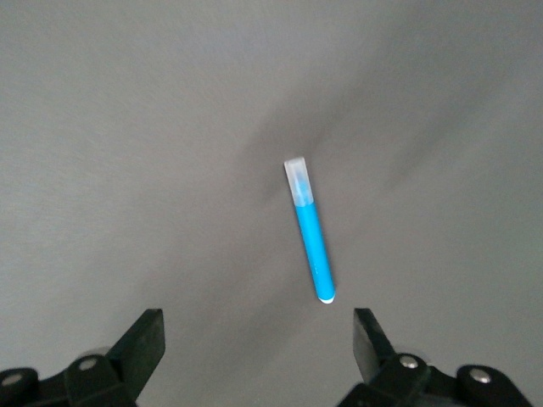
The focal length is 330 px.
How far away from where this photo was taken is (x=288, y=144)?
0.249m

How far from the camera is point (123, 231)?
25.0 centimetres

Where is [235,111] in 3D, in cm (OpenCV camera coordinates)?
(-2.7, -6.7, 23.4)

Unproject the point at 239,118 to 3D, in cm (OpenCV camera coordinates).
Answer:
(-2.5, -6.2, 23.7)

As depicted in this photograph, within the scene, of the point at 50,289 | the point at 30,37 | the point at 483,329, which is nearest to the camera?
the point at 30,37

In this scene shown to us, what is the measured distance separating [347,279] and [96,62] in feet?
0.852

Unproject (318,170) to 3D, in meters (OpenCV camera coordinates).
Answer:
(0.036, -0.027, 0.261)

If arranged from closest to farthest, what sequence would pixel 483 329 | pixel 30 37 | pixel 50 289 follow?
pixel 30 37 → pixel 50 289 → pixel 483 329

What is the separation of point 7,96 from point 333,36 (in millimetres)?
218

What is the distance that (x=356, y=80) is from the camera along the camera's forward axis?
0.794ft

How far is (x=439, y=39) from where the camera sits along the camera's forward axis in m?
0.242

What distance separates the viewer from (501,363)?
15.07 inches

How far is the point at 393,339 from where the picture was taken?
33.9cm

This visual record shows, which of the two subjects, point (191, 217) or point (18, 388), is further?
point (191, 217)

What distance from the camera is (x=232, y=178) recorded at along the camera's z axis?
0.251 metres

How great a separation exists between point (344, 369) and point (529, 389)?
10.31 inches

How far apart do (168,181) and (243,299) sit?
12.3 centimetres

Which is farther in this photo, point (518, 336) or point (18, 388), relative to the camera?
point (518, 336)

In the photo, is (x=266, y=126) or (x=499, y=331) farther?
(x=499, y=331)

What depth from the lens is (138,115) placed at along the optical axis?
0.224m

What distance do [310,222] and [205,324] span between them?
0.132 metres

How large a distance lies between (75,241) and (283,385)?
241 millimetres

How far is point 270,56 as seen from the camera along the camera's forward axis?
226 mm
